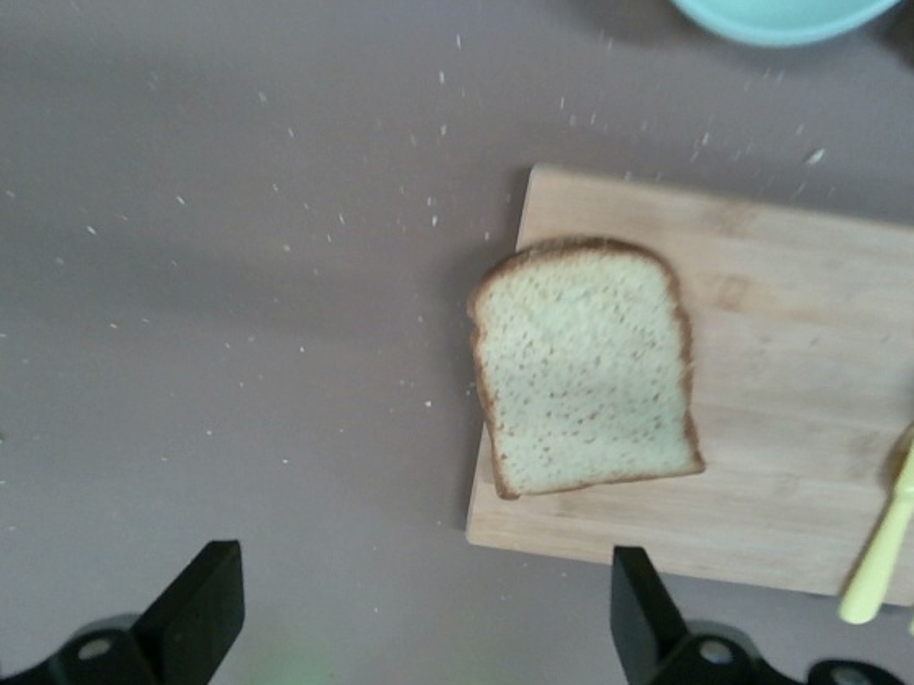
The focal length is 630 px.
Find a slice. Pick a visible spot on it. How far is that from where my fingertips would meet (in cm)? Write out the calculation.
Where the fingertips would meet: pixel (432, 560), depth: about 16.4 cm
Slice: pixel (588, 366), depth: about 31.5 cm
Ahead = object depth - fingertip depth = 31.5 - 16.4 = 15.1 cm
Right of the fingertips: about 6.8 cm
Down from the fingertips: about -4.2 cm
Distance = sqrt(ahead^2 + right^2 + down^2) = sqrt(15.1^2 + 6.8^2 + (-4.2)^2) = 17.1 cm
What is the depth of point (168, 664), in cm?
11.5
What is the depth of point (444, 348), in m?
0.354
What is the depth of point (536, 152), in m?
0.302
